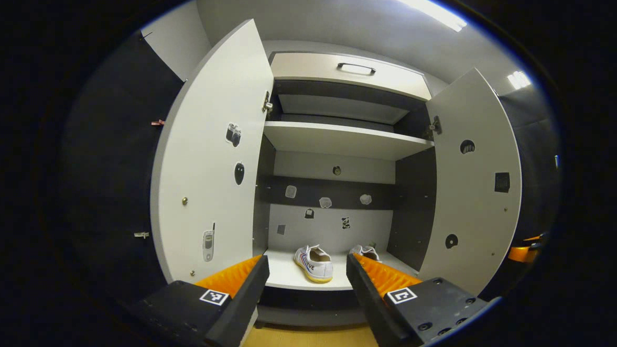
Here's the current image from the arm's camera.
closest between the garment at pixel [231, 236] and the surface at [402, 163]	Not visible.
handle visible	Yes.
